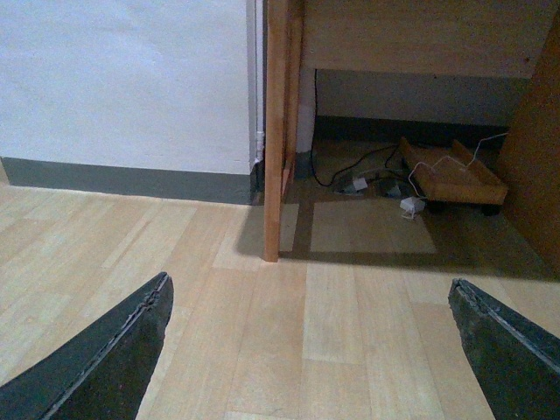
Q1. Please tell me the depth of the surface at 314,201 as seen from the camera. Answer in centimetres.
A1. Close to 118.3cm.

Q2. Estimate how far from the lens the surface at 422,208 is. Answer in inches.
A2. About 45.1in.

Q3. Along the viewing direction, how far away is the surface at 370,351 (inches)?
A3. About 26.4in.

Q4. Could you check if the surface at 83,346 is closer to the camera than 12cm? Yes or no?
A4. Yes

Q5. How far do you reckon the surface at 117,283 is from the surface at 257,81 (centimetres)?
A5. I'd say 65.5cm.

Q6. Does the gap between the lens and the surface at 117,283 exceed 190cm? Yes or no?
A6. No

